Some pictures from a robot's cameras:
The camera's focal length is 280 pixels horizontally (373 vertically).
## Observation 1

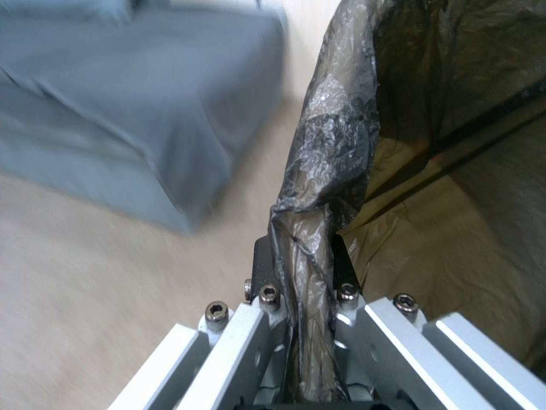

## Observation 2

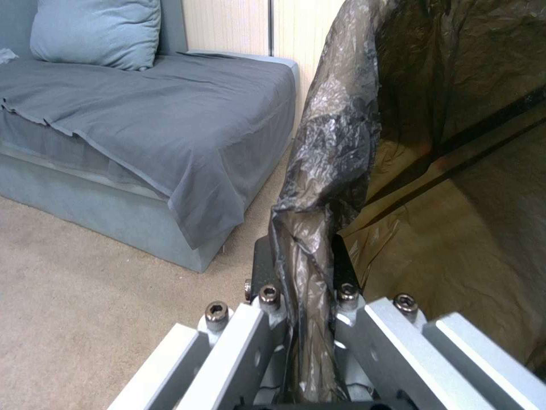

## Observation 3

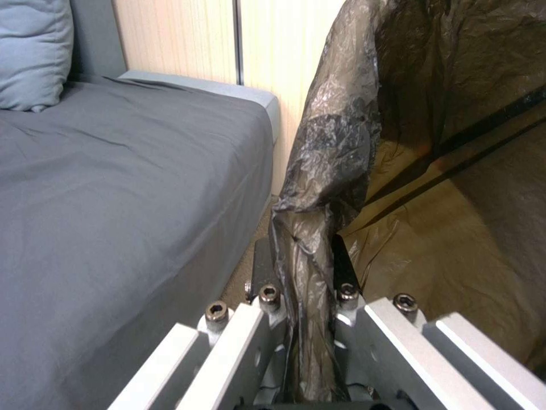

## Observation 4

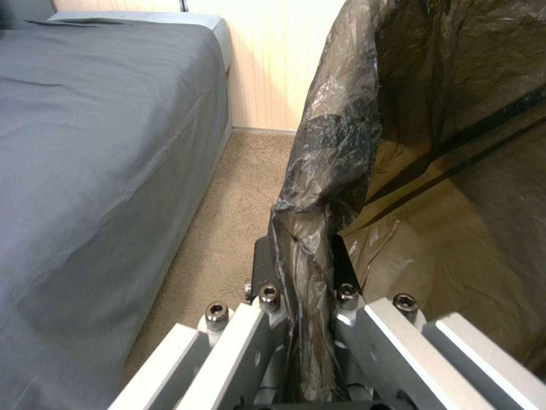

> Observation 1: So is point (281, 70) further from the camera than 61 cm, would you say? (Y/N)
Y
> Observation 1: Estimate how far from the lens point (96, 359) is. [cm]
46.6
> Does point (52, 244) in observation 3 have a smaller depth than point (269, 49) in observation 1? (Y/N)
Y
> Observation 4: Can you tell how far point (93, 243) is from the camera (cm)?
32.5
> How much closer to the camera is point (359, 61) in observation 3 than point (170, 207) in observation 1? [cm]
51.4
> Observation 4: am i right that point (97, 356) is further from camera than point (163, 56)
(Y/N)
N
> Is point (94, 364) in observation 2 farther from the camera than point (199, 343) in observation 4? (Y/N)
Y
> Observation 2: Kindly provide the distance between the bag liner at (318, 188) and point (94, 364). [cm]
59.1
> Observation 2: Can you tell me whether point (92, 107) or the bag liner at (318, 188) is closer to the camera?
bag liner at (318, 188)
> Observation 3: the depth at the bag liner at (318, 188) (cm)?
11.0
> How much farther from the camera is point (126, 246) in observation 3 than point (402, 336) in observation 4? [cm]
27.3
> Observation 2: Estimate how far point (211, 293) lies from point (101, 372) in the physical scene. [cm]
23.3
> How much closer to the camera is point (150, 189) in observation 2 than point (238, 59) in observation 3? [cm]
14.6
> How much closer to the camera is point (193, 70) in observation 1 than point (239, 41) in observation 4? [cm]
13.0
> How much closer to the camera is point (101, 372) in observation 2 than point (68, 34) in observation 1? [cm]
23.0
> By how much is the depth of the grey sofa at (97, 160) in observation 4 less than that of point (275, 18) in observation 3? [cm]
29.5
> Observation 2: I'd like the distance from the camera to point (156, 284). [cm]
65.6
